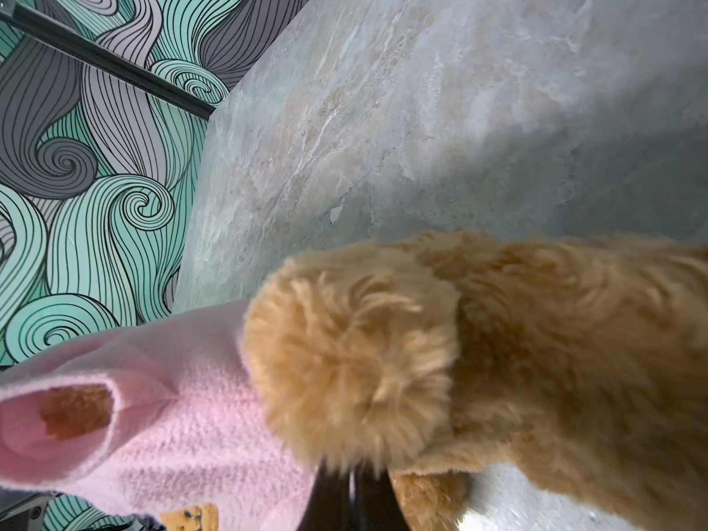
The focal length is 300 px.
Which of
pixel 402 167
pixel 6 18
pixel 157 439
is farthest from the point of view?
pixel 6 18

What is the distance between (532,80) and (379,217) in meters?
0.12

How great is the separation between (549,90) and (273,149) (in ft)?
1.12

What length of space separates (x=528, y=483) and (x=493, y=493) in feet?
0.06

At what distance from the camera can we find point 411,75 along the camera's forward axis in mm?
240

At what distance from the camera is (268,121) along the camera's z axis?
0.45 meters

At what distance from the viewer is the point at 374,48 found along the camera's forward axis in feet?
0.93

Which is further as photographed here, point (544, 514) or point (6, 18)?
point (6, 18)

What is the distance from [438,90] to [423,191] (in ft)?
0.23

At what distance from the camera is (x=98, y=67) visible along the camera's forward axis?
62.6cm

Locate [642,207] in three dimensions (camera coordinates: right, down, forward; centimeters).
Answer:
(12.1, -2.3, 12.6)

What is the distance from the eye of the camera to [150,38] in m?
0.58

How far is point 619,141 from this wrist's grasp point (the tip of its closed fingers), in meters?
0.16

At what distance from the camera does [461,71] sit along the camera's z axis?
0.672 feet

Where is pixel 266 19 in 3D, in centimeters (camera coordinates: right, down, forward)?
(-14.8, -39.1, 49.9)

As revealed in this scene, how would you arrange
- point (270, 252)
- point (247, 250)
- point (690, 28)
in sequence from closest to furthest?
point (690, 28) < point (270, 252) < point (247, 250)

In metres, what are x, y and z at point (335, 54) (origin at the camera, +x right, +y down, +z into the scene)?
(-0.021, -0.224, 0.335)

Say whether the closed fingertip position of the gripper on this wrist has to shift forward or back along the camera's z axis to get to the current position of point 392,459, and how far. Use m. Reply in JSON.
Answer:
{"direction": "back", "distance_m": 0.026}

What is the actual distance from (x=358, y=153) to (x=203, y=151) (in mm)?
597

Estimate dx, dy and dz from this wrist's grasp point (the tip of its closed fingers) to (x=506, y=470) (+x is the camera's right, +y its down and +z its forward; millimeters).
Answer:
(75, 43, 51)

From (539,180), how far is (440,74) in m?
0.11

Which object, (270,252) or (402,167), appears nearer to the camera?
(402,167)

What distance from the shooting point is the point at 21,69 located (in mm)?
553

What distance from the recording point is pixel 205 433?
10.3 cm

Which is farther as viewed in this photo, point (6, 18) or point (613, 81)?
point (6, 18)

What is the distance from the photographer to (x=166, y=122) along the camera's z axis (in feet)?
2.34

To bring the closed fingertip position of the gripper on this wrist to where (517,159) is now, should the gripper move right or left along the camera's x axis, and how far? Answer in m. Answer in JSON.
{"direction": "right", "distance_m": 0.093}
